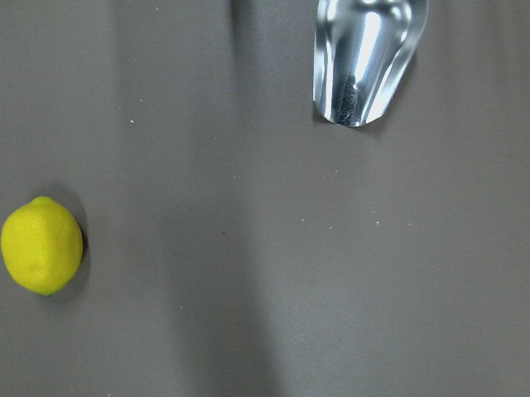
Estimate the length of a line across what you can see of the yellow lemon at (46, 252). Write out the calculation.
Physical size ~ 8.1 cm
Endpoints: (19, 208), (65, 284)
Size in the image = sqrt((65 - 19)**2 + (284 - 208)**2) = 89 px
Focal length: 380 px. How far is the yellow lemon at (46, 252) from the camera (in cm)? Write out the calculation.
Distance = focal length * physical size / size in the image = 380 * 8.1 / 89 = 34.6 cm
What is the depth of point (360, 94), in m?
0.367
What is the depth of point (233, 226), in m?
0.387
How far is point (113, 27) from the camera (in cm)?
39.6
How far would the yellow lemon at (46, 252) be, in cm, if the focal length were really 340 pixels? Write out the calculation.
Distance = focal length * physical size / size in the image = 340 * 8.1 / 89 = 30.9 cm
